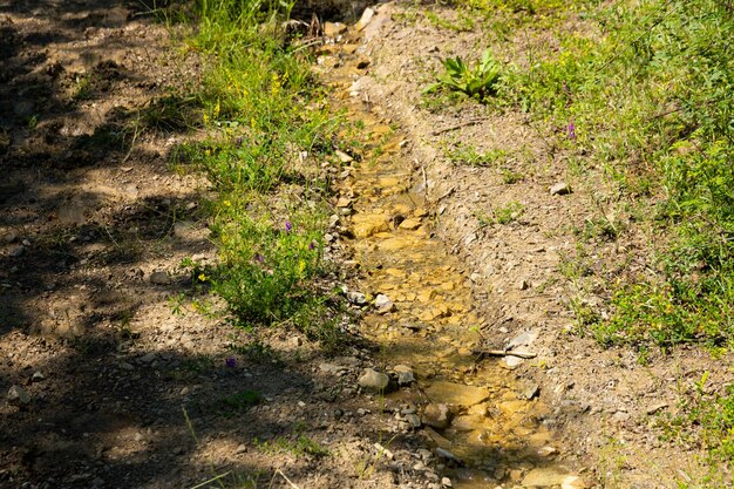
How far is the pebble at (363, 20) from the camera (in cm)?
780.9
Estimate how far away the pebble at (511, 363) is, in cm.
422.3
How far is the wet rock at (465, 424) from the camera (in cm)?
396.9
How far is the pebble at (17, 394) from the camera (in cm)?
379.3
